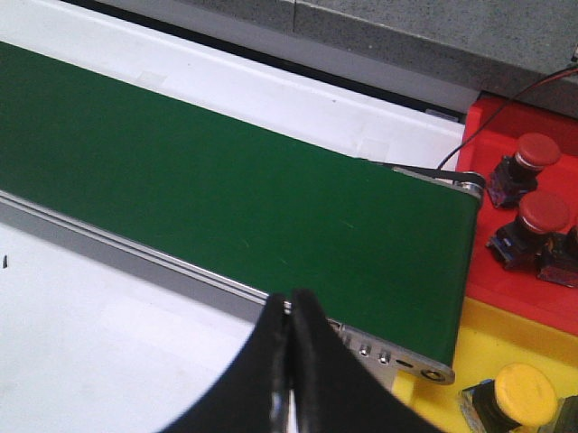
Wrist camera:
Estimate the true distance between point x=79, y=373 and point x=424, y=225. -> Roughly 0.291m.
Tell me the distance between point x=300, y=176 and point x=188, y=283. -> Roughly 0.135m.
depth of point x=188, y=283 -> Roughly 0.389m.
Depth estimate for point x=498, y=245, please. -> Roughly 0.404m.
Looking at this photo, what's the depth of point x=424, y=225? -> Roughly 0.355m.
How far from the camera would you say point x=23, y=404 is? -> Roughly 0.328m.
